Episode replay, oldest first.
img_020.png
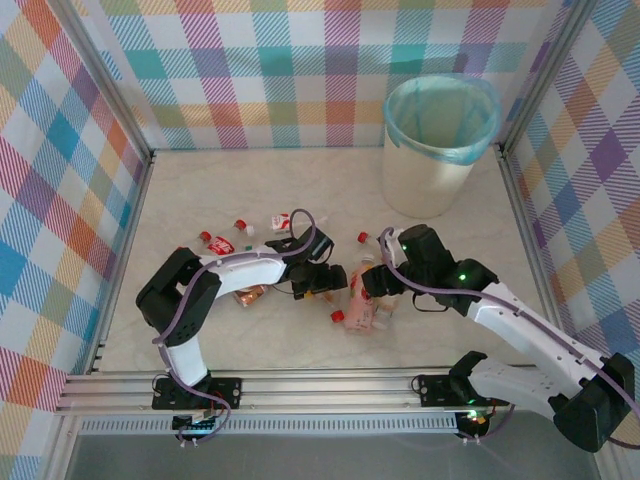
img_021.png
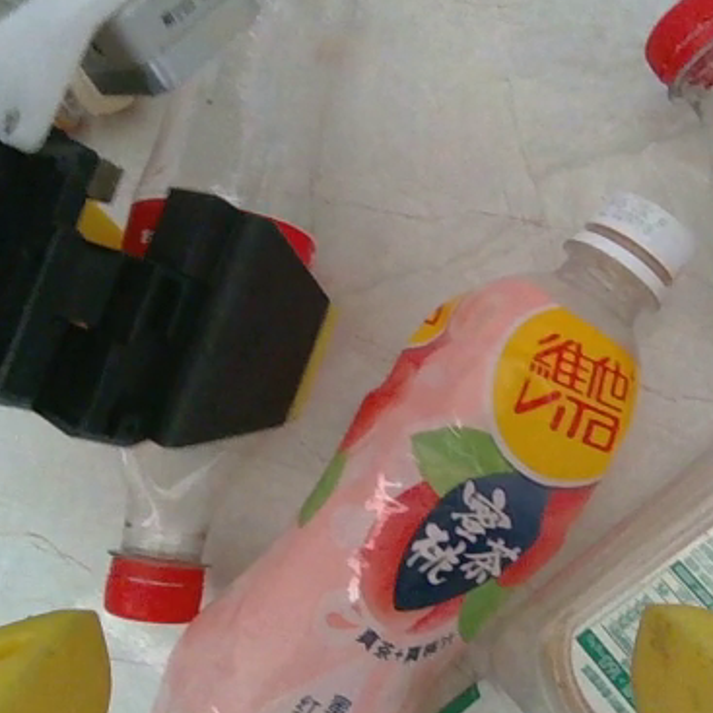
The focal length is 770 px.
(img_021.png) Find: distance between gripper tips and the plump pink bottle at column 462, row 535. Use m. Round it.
0.10
